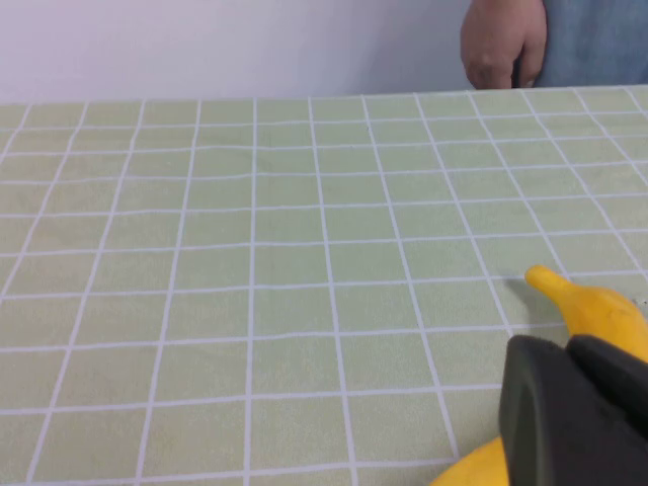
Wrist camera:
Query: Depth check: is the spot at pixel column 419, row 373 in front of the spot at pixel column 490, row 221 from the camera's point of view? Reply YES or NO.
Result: YES.
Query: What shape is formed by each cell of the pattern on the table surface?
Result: Each cell of the pattern is a four-sided shape resembling a rectangle.
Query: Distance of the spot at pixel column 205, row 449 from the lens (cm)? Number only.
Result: 29.8
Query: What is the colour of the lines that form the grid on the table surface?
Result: Pale lilac or white
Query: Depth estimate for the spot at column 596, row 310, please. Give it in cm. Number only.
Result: 30.3
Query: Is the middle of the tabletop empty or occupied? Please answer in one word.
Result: Empty
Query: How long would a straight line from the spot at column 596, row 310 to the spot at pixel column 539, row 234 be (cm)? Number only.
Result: 12.0
